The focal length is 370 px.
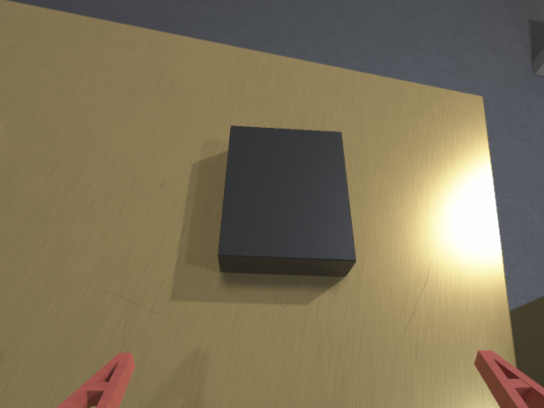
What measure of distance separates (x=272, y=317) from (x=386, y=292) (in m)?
0.079

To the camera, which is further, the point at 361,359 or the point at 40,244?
the point at 40,244

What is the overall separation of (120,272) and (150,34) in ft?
0.840

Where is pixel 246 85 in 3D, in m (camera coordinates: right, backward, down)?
(-0.024, -0.345, -0.112)

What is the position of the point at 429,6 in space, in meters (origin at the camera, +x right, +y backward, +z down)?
(0.794, -1.842, -0.993)

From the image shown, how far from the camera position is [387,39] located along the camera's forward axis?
167.4cm

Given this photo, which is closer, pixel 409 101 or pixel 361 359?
pixel 361 359

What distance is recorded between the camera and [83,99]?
12.68 inches

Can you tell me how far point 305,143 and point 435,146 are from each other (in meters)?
0.126

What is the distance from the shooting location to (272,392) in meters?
0.211

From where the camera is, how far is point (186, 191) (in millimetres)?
279

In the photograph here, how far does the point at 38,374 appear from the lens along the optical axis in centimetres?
20.9

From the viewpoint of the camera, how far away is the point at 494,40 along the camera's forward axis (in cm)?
172.7

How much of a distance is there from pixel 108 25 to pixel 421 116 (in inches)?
12.83

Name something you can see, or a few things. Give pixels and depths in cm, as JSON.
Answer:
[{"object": "box", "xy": [286, 204], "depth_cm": 24.5}]

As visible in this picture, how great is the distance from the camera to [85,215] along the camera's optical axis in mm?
263

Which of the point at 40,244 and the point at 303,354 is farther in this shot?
the point at 40,244

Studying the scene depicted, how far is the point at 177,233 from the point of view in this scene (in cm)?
26.0
